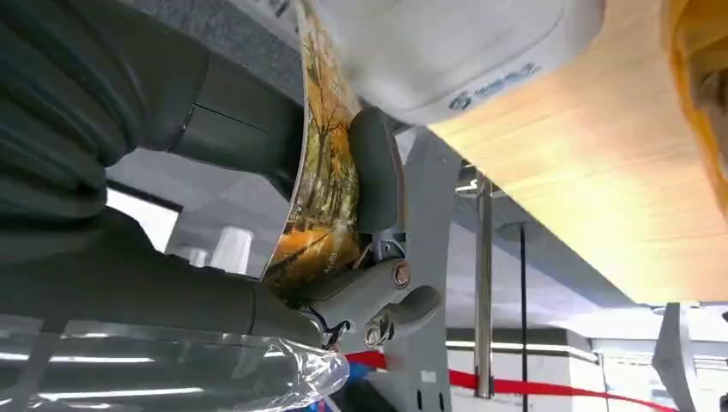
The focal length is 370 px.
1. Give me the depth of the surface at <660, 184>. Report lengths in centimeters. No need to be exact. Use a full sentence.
The surface at <660, 184> is at a depth of 24 cm.
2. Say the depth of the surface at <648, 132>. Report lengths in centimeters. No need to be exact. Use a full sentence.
From the lens, the surface at <648, 132> is about 20 cm away.
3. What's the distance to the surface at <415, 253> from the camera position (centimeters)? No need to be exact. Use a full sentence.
From where the picture was taken, the surface at <415, 253> is about 121 cm away.
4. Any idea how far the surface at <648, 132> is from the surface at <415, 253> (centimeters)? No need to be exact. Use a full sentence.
The surface at <648, 132> and the surface at <415, 253> are 103 cm apart.
